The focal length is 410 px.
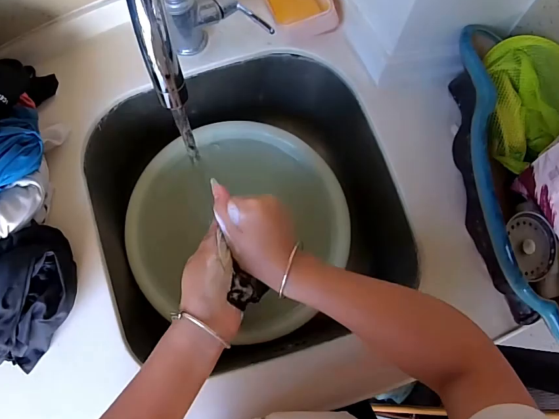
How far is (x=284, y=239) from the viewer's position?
15.28 inches

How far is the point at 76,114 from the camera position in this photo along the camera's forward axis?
1.594ft

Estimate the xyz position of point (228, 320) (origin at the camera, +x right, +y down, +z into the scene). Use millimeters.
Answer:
(-45, 101, 358)

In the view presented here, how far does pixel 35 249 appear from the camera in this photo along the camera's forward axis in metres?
0.37

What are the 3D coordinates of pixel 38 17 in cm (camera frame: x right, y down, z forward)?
(-30.5, -28.5, 44.2)

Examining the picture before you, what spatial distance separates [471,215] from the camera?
467 mm

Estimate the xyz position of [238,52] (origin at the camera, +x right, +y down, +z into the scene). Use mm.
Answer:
(-44, -216, 525)

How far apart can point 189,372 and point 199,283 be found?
8.0 centimetres

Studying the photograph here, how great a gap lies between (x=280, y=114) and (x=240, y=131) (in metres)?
0.09

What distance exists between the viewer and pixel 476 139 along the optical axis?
1.346ft

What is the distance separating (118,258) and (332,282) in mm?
324

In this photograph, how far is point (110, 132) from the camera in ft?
1.87

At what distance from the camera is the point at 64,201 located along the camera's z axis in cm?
45.5

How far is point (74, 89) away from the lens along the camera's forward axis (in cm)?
49.4

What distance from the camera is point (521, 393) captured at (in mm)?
268
